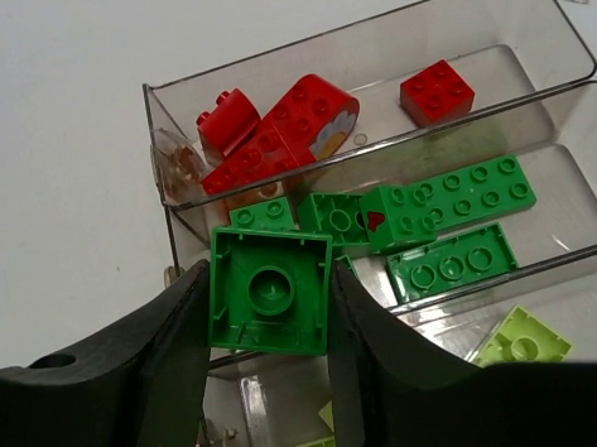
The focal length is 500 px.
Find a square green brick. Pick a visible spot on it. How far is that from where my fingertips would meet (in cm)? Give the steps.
Where the fingertips would meet: at (270, 272), depth ≈ 14.9 cm
Square green brick: at (270, 278), depth ≈ 13.4 cm
Ahead = object depth − fingertip depth = 13.4 − 14.9 = -1.5 cm
Right of the fingertips ≈ 0.1 cm
Down from the fingertips ≈ 0.0 cm
Straight-line distance = √(ahead² + right² + down²) = √((-1.5)² + 0.1² + 0.0²) = 1.5 cm
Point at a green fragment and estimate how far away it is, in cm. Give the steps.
Location: (477, 254)
Opposite edges: (392, 280), (508, 246)
Size in the image = √((508 − 392)² + (280 − 246)²) = 121 px
Real size ≈ 6.5 cm
Depth = focal length × real size ÷ size in the image = 500 × 6.5 ÷ 121 = 26.9 cm
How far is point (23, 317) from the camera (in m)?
0.309
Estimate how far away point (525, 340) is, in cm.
23.5
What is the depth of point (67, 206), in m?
0.334
